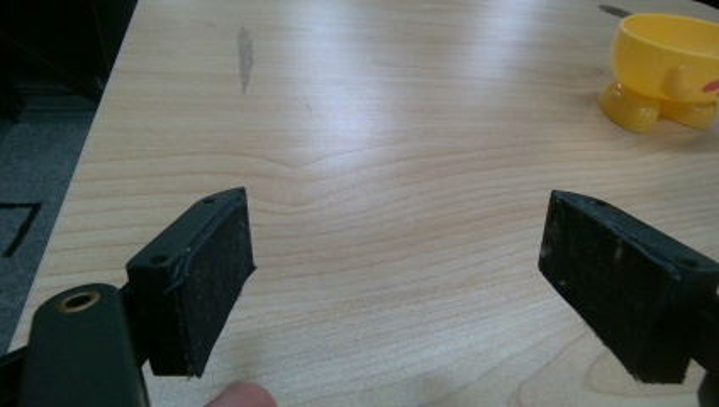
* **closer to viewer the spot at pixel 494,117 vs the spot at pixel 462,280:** spot at pixel 462,280
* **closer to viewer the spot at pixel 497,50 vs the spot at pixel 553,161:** spot at pixel 553,161
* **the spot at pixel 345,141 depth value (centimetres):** 20
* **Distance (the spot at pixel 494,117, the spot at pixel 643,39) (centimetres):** 10
